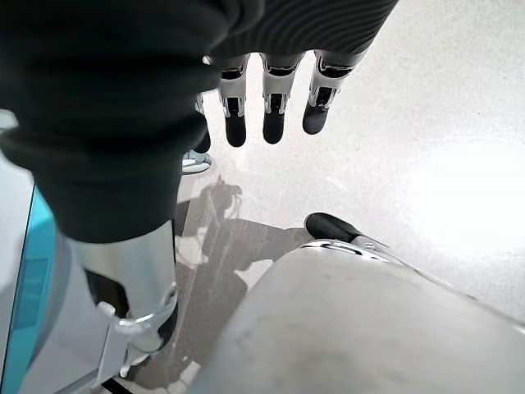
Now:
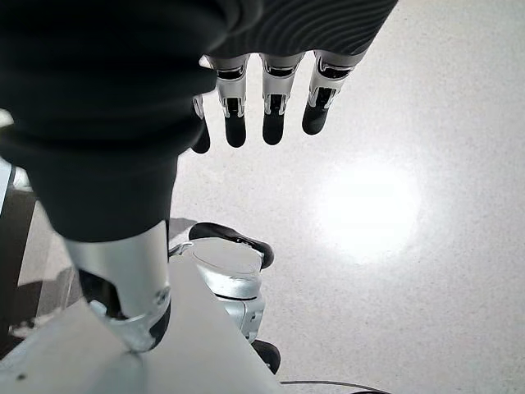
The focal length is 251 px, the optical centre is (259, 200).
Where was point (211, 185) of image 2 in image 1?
[331, 176]
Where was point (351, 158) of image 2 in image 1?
[509, 164]
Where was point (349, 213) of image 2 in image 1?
[492, 228]
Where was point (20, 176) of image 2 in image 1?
hidden
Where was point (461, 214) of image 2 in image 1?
out of view
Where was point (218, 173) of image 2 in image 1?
[341, 165]
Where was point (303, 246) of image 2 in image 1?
[427, 255]
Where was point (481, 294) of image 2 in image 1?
out of view
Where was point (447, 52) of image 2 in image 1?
out of view
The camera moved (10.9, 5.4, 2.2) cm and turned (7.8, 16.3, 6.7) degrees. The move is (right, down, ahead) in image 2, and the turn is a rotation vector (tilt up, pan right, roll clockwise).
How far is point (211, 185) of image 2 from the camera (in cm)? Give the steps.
In image 1: (331, 176)
Lens distortion: small
Corrected for the turn = (331, 176) rotated by (-7.8, -16.3, -6.7) degrees = (256, 207)
Shift in x = 256 − 211 = 45 px
Pixels from centre = 256 − 259 = -3 px
Depth = (focal length × move right − pixels from centre × move ahead) / shift = (251 × 10.9 − (-3) × 2.2) / 45 = (2735.9 − (-6.6)) / 45 = 2742.5 / 45 = 60.9 cm
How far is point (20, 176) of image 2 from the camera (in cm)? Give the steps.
In image 1: hidden, so can't triangulate
Depth ≈ 50.1 cm
